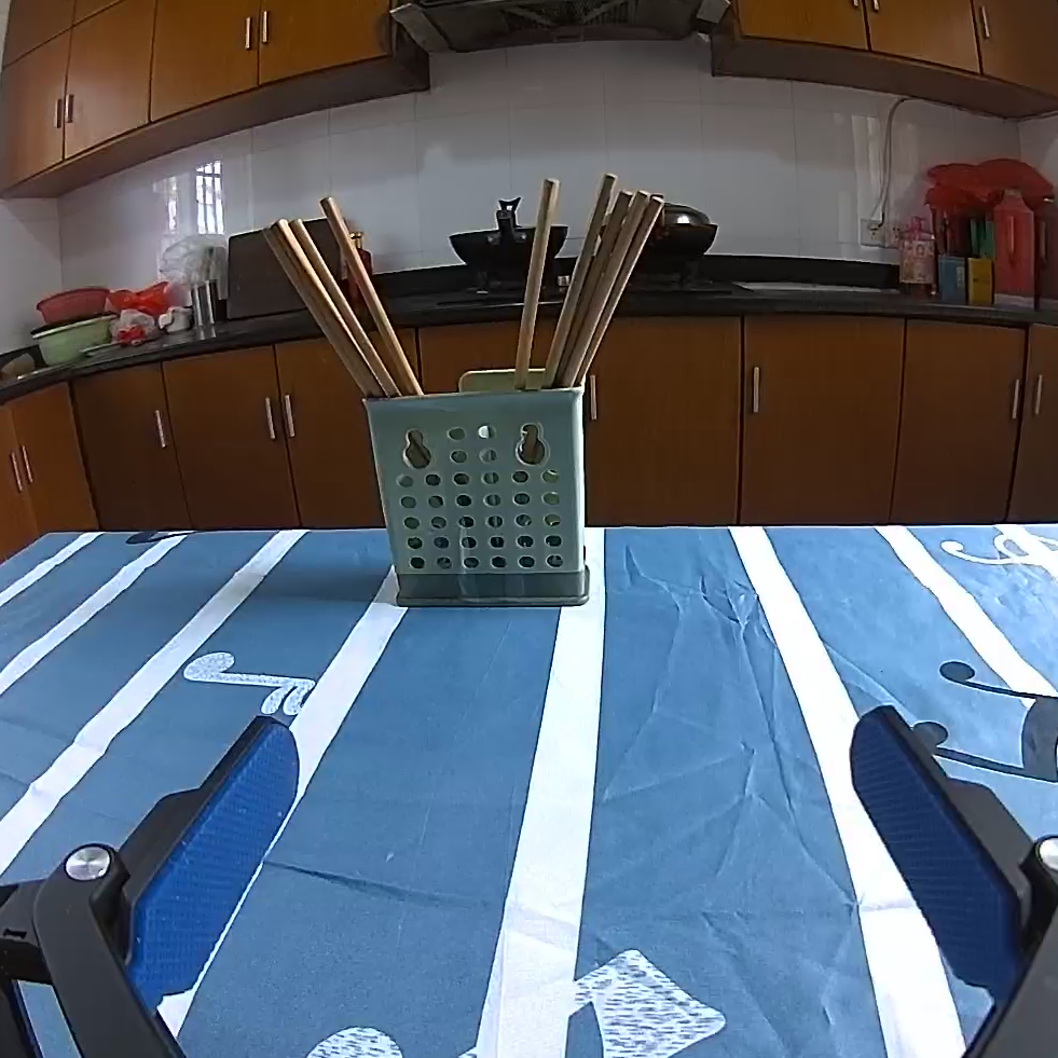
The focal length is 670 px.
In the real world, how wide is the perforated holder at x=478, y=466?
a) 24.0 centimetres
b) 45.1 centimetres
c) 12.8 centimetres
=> c
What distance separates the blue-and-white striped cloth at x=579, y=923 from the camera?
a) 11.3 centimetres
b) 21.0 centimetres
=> b
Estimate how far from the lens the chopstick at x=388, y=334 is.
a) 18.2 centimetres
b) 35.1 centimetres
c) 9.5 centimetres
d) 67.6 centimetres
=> b
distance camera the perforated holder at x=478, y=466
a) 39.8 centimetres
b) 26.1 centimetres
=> a
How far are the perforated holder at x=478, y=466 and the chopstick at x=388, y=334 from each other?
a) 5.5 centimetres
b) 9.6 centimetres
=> b
